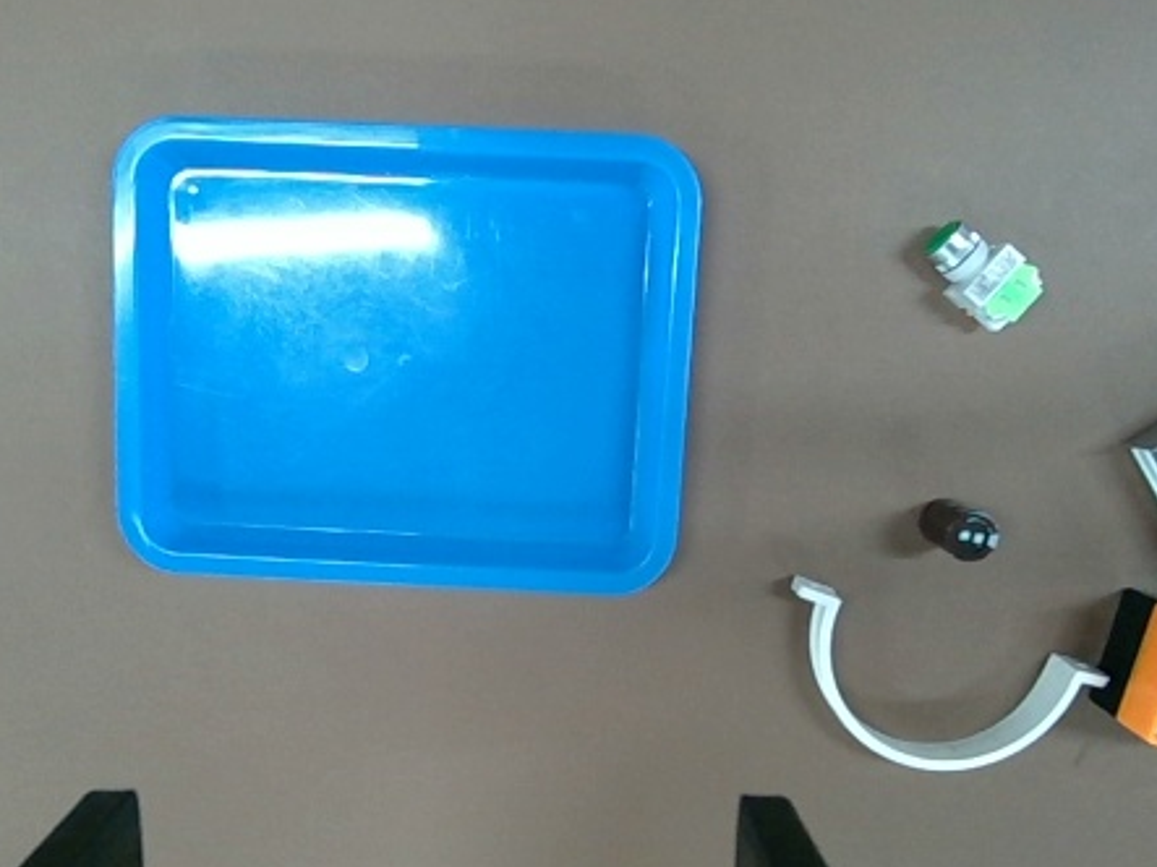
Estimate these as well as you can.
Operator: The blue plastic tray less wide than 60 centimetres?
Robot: yes
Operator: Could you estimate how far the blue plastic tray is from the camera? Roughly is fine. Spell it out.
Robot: sixty-one centimetres
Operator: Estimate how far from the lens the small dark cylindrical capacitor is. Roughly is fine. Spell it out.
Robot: fifty-nine centimetres
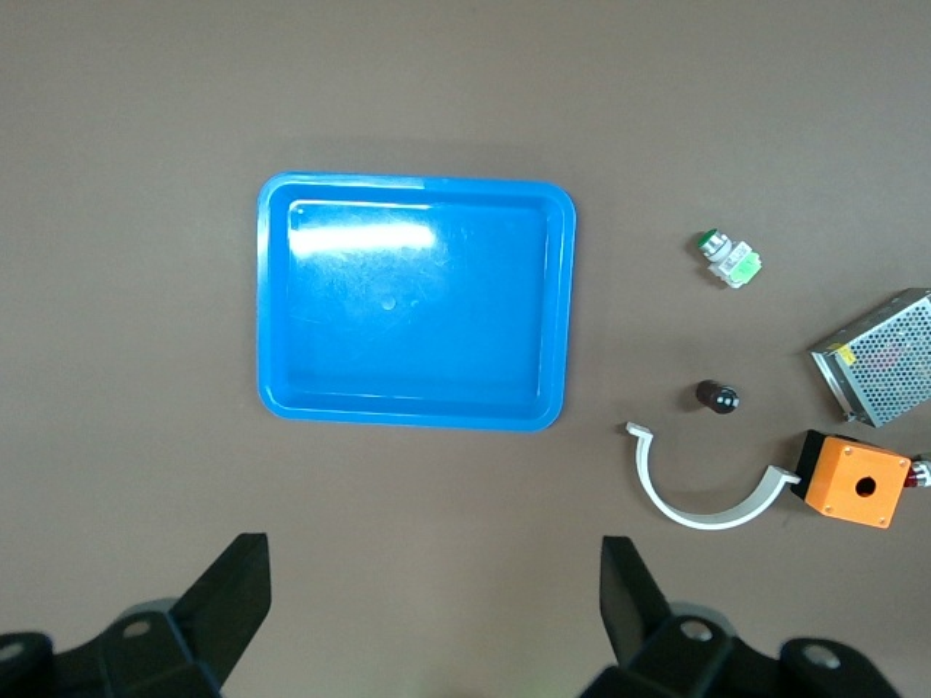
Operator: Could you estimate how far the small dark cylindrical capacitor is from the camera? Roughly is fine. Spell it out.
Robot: sixty centimetres
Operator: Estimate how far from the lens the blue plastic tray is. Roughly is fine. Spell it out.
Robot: sixty-three centimetres
